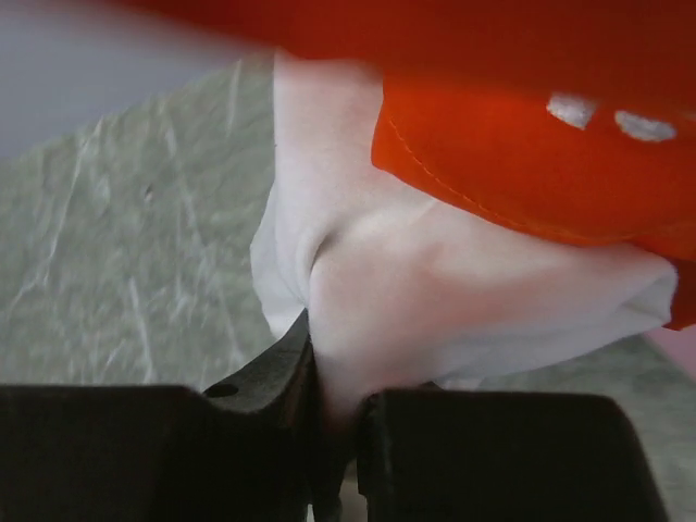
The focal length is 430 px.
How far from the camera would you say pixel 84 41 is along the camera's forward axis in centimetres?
31.2

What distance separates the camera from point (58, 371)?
1.571 feet

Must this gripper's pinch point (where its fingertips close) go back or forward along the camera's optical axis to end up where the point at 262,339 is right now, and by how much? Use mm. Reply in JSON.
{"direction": "forward", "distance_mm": 215}

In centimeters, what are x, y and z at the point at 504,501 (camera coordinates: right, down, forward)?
(1.0, 1.6, 2.9)

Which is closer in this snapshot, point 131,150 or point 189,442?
point 189,442

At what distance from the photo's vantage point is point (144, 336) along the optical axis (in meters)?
0.421

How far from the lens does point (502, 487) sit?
29mm

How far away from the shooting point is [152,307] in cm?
41.4

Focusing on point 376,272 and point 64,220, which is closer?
point 376,272

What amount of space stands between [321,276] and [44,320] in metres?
0.516

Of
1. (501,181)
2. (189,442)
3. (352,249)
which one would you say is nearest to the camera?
(189,442)

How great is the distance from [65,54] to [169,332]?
245 millimetres

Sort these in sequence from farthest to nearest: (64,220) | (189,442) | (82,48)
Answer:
(64,220) > (82,48) > (189,442)

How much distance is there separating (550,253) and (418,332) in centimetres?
3.6

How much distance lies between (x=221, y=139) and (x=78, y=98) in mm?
147

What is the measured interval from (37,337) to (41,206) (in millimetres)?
153

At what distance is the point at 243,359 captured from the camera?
37.3cm

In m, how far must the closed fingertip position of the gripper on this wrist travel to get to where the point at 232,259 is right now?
0.247

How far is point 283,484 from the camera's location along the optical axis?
62mm

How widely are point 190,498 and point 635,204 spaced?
0.295 feet

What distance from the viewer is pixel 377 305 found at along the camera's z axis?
0.104m

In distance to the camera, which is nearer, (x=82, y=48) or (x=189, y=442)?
(x=189, y=442)

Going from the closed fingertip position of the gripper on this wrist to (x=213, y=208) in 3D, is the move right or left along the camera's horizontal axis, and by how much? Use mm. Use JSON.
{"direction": "left", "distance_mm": 122}

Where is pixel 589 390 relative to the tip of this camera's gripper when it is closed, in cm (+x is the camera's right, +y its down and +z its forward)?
(15.2, 6.5, 11.7)

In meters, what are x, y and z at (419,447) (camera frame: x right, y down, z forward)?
(0.005, 0.014, 0.031)

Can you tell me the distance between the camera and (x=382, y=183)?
0.376ft

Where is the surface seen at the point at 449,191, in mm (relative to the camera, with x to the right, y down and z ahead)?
(21, -15, 97)
